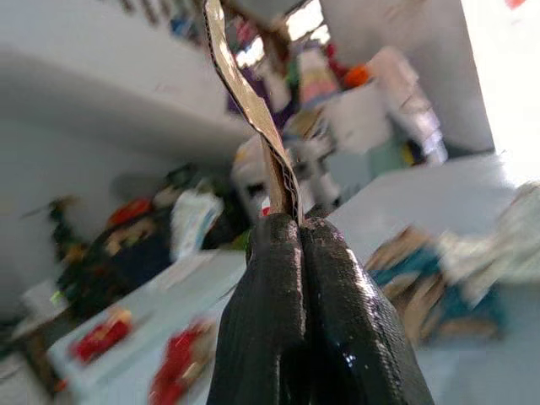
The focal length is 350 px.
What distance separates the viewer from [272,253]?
0.071m

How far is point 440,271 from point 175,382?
10.44 inches

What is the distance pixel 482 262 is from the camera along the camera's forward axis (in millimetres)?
268

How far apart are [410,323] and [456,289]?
44mm

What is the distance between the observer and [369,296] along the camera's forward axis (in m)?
0.063

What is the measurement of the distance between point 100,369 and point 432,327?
0.964 metres

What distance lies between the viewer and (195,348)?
0.361 m

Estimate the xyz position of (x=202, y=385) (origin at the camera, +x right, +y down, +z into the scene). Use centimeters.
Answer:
(-6.7, 18.0, 33.3)

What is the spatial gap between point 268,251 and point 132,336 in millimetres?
1136

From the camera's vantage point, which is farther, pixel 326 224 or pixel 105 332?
pixel 105 332

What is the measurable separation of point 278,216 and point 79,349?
44.53 inches

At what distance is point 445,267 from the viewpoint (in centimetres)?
28.0

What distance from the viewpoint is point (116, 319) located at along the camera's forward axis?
1.037 metres

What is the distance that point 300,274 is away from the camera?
6.7 centimetres

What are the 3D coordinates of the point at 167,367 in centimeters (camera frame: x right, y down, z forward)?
(-10.1, 16.1, 33.1)

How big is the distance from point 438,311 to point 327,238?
0.227m

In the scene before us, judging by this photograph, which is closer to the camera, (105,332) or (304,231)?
(304,231)

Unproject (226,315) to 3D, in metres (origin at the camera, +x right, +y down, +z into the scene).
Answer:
(-0.009, 0.022, 0.066)

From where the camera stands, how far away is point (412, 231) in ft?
1.144

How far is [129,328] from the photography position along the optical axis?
1058 mm
